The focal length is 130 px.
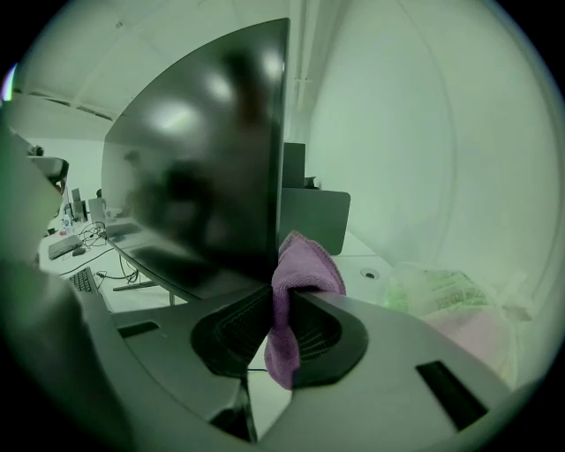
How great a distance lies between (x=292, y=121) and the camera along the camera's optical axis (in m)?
2.544

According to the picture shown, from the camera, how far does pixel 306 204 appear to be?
478 millimetres

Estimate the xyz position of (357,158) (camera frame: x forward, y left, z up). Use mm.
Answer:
(841, -541, 458)

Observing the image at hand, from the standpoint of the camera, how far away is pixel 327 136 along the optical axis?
1498 millimetres

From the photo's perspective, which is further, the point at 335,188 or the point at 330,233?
the point at 335,188

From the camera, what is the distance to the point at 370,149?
0.661 metres

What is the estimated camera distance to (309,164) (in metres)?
2.731

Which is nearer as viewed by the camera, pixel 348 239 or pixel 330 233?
pixel 330 233

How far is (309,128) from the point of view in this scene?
2839 millimetres

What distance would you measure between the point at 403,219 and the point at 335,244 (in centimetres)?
31.3

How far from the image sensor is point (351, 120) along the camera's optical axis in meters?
0.843

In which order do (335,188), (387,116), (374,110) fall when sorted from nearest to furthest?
(387,116) → (374,110) → (335,188)

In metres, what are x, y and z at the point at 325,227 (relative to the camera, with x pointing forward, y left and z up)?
(0.508, -0.169, -0.022)

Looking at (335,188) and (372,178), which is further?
(335,188)

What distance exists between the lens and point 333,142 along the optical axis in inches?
52.37

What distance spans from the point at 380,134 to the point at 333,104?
3.736 ft

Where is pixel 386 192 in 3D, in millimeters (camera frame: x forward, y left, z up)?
(556, -514, 147)

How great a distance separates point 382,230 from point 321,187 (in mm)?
1288

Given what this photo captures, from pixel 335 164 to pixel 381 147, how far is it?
742mm

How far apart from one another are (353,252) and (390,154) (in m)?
0.513

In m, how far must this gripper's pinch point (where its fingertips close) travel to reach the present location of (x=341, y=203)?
0.435

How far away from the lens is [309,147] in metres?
2.822

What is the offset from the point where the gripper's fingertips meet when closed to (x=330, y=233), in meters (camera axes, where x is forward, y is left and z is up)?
(0.410, -0.201, 0.006)

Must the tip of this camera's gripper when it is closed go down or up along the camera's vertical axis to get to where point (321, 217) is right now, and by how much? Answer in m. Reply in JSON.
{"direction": "up", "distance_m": 0.068}

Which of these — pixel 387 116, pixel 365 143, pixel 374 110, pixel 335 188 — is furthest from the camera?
pixel 335 188

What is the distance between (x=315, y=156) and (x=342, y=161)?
1222 mm
